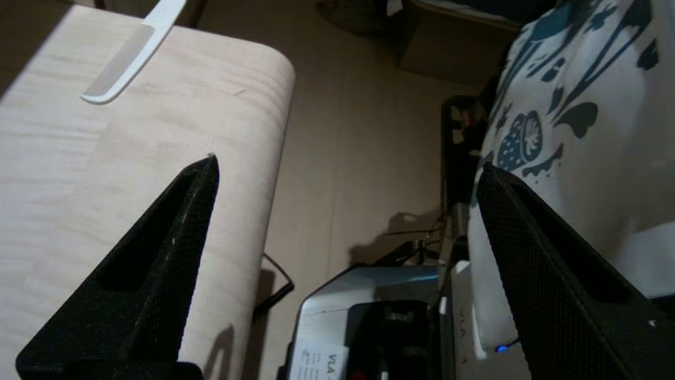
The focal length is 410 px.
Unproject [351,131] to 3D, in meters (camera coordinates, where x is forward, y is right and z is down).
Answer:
(1.420, 0.045, -0.205)

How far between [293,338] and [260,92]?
0.545 meters

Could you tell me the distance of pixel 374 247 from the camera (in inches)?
47.54

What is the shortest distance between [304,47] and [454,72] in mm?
610

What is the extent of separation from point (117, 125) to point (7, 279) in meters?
0.130

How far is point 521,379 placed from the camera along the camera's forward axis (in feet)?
1.131

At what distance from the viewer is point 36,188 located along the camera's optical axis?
10.30 inches

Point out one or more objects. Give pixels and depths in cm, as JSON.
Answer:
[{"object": "comb", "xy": [134, 49], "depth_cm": 34.6}]

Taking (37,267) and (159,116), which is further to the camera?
(159,116)

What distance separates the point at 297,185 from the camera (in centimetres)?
124.5

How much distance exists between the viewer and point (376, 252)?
119.9cm

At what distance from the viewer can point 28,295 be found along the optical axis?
226mm

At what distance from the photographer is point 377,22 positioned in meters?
1.718

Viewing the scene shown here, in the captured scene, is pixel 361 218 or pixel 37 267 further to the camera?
pixel 361 218

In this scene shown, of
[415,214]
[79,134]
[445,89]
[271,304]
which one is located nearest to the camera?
[79,134]

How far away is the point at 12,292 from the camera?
0.225 m

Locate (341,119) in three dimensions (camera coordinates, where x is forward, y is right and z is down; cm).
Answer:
(143.2, 1.3, -24.7)

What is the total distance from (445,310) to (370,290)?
0.337 meters
